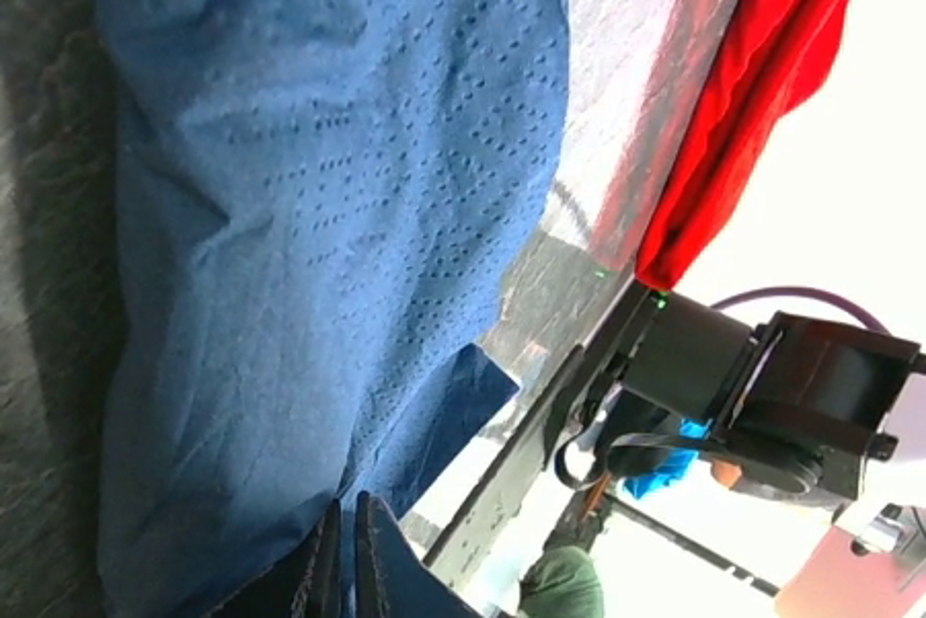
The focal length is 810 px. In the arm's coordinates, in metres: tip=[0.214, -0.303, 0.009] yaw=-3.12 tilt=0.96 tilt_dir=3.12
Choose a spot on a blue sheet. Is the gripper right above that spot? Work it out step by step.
Blue sheet: pixel (345, 87)
Where the gripper would land: (310, 495)
Gap right in the picture ≈ 0.000 m
Gap up in the picture ≈ 0.086 m
Picture right, in the arm's axes = (cos(yaw), sin(yaw)) = (cos(-3.12), sin(-3.12)) = (-1.000, -0.022)
Picture up, in the arm's axes = (-sin(yaw), cos(yaw)) = (0.022, -1.000)
Move = gap right · picture right + gap up · picture up = 0.000 · (-1.000, -0.022) + 0.086 · (0.022, -1.000) = (0.002, -0.086) m
New position = tip + move = (0.214, -0.303) + (0.002, -0.086) = (0.216, -0.389) m
Length of the move = √(0.002² + (-0.086)²) = 0.086 m
Lined up (within 0.02 m)? 0.086 ≥ 0.02, so no
